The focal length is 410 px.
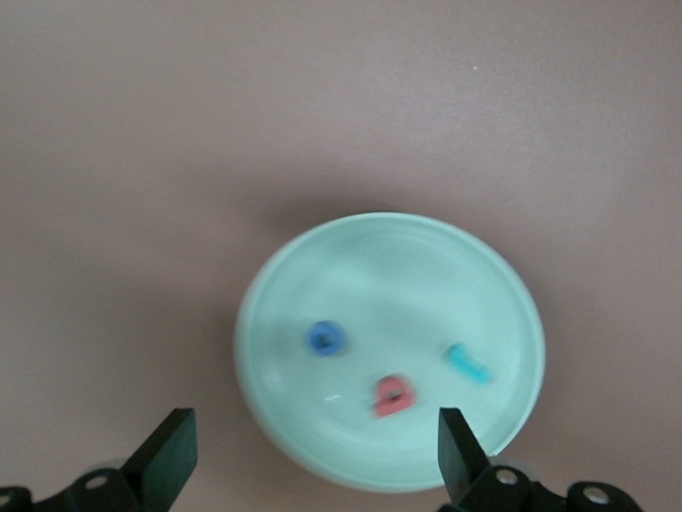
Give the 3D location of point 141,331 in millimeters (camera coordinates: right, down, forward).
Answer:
(-157, 54, 317)

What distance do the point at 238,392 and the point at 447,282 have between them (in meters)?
0.179

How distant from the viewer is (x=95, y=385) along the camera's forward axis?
334 millimetres

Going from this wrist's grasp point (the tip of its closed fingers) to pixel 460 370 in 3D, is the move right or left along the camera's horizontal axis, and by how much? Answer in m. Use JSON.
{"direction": "right", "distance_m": 0.091}

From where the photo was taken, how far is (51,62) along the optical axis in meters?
0.278

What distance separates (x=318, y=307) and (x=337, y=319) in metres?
0.016

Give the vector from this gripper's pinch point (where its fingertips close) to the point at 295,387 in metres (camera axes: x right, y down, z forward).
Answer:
(-0.025, 0.031, 0.138)

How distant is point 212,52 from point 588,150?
0.795ft

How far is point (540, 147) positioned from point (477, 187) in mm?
43

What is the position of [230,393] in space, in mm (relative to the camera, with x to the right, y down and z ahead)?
(-88, 103, 319)

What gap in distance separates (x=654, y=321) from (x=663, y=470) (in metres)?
0.112

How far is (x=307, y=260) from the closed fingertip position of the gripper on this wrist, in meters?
0.129

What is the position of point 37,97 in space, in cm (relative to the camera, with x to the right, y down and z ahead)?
(-21.4, -11.4, 28.5)

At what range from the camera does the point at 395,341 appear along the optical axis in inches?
11.35

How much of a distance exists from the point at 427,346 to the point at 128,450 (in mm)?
267

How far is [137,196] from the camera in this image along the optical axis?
29.3 centimetres

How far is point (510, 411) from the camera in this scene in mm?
271

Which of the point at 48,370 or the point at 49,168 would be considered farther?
the point at 48,370

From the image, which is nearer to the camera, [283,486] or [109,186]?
[109,186]

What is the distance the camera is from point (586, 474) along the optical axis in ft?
0.971

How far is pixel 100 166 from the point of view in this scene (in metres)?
0.291

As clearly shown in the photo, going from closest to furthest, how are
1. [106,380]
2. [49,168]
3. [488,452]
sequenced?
1. [488,452]
2. [49,168]
3. [106,380]

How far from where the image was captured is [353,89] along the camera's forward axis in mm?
257

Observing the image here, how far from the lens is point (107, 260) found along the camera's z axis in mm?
307

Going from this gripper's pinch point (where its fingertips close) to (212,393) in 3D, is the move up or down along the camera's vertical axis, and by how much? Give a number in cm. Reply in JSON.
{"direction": "down", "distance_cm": 4.1}

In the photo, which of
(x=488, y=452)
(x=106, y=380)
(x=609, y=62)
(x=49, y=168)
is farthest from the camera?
(x=106, y=380)
